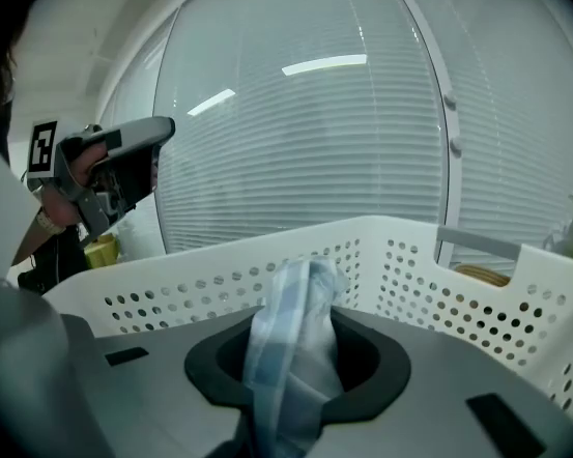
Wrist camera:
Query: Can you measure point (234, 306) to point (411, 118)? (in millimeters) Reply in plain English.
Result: The straight-line distance between point (234, 306) and point (411, 118) is 450 millimeters.
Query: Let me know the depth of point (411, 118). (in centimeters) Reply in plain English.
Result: Point (411, 118) appears at a camera distance of 22.9 centimeters.
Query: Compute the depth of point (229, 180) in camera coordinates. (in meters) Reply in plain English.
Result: From the viewpoint of this photo, point (229, 180) is 0.444 meters away.
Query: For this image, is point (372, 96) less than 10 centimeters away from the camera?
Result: No
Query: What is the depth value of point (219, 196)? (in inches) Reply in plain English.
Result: The distance from the camera to point (219, 196) is 18.7 inches.
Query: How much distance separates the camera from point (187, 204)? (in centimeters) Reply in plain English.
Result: The estimated depth of point (187, 204) from the camera is 54.9 centimeters.
